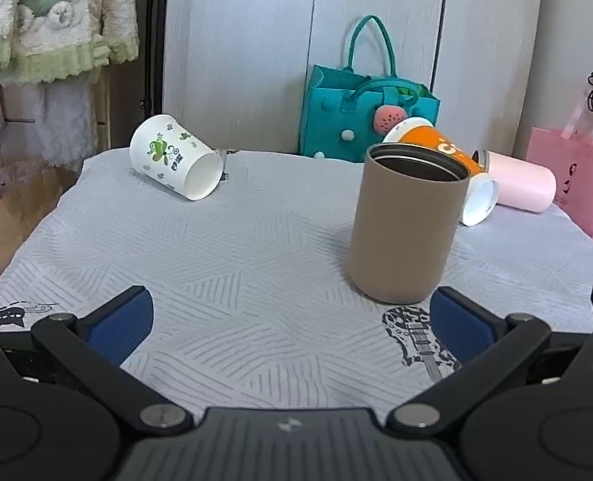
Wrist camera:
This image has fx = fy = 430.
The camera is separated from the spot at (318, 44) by 95.2 centimetres.
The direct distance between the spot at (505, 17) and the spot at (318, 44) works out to 55.9 centimetres.
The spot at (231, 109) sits 99.7 centimetres from the camera.
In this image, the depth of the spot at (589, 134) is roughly 85.0 centimetres.
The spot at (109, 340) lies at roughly 10.7 centimetres from the camera.
